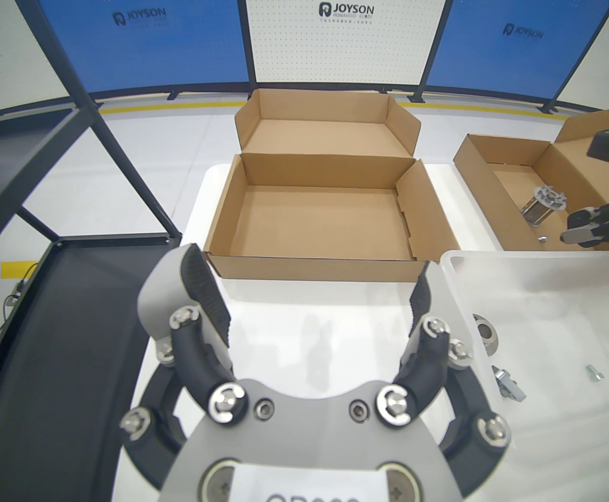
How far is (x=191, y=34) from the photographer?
1.374 meters

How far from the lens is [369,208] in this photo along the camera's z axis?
16.32 inches

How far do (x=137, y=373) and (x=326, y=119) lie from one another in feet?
2.192

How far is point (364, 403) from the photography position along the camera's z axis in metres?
0.062

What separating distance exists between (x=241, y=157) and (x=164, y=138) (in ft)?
5.491

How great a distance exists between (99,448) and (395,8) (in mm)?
2223

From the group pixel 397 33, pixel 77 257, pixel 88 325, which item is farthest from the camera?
pixel 397 33

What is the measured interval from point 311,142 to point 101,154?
1.855 m

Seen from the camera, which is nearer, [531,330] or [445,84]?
[531,330]

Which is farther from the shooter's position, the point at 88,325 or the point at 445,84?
the point at 445,84

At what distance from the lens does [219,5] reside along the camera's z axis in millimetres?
1260

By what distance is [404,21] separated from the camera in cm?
130.4

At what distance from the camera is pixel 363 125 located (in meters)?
0.520

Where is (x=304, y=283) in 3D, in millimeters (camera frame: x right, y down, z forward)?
(8, 43, 329)

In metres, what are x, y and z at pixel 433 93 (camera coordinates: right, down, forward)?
(1.185, -1.413, 1.919)

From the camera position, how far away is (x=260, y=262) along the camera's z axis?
0.290m

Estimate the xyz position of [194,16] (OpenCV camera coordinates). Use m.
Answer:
(-0.646, -1.469, 1.296)

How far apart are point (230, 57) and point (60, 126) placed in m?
1.698

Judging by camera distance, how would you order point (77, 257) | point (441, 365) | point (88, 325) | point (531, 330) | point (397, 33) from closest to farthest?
point (441, 365)
point (531, 330)
point (88, 325)
point (77, 257)
point (397, 33)

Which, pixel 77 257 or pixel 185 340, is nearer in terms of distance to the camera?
pixel 185 340

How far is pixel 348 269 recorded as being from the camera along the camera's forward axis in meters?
0.299

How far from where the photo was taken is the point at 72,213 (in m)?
1.232

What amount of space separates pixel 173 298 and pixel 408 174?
43.1 cm
